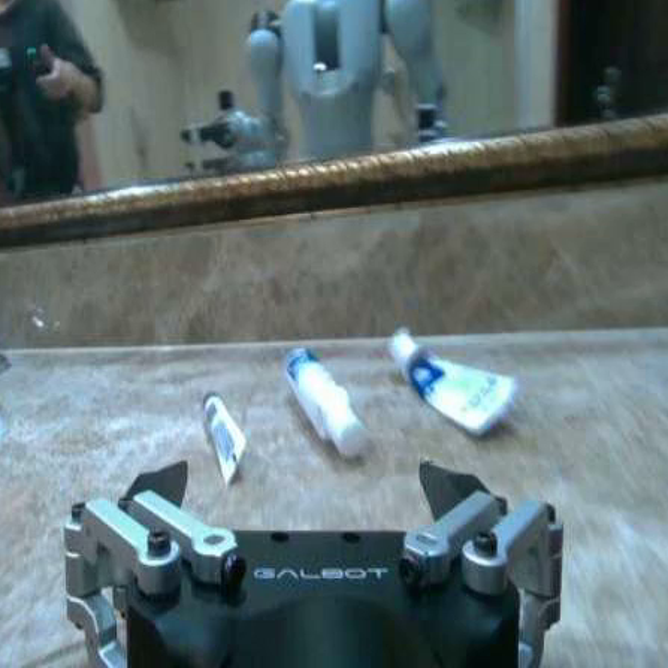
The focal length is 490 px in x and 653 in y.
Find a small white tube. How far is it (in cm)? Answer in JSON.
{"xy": [326, 402], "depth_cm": 43.7}
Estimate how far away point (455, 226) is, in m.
0.579
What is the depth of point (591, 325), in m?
0.564
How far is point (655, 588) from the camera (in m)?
0.276
